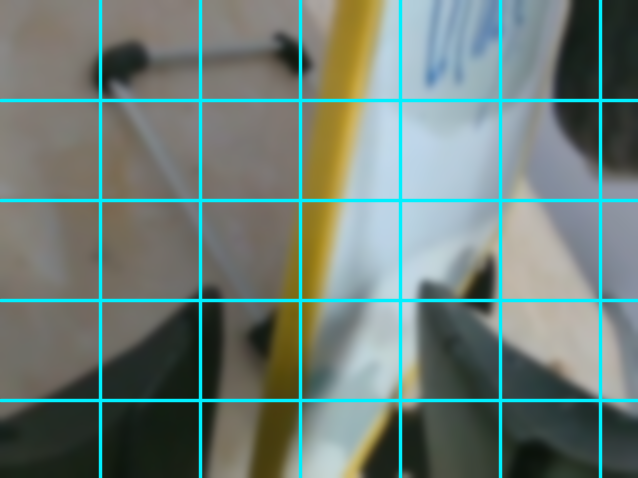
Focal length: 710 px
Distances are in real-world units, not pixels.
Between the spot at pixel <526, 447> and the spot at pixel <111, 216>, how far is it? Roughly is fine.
6 inches
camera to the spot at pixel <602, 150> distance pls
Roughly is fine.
14 inches
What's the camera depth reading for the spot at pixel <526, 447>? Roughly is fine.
3 inches
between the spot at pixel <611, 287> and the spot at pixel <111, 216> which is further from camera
the spot at pixel <611, 287>
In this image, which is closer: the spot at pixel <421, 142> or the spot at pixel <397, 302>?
the spot at pixel <421, 142>
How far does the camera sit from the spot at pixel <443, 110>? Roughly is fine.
6 inches
